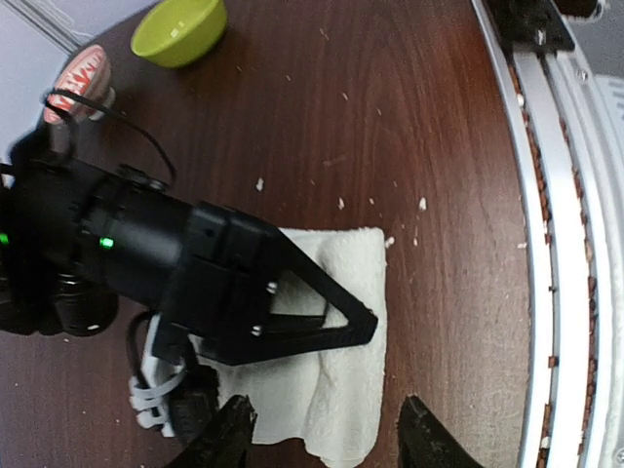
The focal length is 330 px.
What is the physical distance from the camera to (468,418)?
6.38 inches

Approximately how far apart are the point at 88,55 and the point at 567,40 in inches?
20.80

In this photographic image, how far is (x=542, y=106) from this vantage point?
0.189m

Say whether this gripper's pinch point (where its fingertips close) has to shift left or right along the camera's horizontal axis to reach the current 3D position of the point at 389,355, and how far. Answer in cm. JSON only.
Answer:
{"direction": "right", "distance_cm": 4.0}

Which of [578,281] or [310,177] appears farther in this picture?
[310,177]

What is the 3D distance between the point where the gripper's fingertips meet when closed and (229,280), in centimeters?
6.1

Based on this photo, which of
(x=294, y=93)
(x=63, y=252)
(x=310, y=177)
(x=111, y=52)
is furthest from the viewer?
(x=111, y=52)

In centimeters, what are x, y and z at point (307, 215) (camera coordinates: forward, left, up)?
(22.1, 0.9, 1.9)

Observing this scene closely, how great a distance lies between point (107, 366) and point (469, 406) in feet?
0.967

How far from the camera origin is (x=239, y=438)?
0.263 ft

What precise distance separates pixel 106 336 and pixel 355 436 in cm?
23.3

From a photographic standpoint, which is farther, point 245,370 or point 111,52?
point 111,52

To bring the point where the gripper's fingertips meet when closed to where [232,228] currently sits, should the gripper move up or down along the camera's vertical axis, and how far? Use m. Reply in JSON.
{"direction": "up", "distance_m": 0.059}

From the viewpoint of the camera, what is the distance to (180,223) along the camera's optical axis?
13.4 centimetres

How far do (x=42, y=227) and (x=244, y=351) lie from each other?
11.3 cm

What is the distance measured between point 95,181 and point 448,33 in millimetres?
279

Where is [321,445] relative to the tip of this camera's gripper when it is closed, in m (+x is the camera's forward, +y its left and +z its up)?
(0.083, 0.001, -0.071)

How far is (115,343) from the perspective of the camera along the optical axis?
0.246 metres

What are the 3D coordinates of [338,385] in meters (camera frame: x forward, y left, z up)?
(0.181, -0.011, -0.083)

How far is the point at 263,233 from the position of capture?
12.6cm

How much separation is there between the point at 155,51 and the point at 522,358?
38.7 centimetres

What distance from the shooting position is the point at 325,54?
253 millimetres

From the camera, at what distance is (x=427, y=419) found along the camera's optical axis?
7.4cm

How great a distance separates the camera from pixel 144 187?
139 mm

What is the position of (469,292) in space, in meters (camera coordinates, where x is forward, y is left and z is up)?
(0.180, -0.089, -0.029)

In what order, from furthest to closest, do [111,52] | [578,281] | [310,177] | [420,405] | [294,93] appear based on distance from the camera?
[111,52] → [294,93] → [310,177] → [578,281] → [420,405]

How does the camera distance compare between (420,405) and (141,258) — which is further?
(141,258)
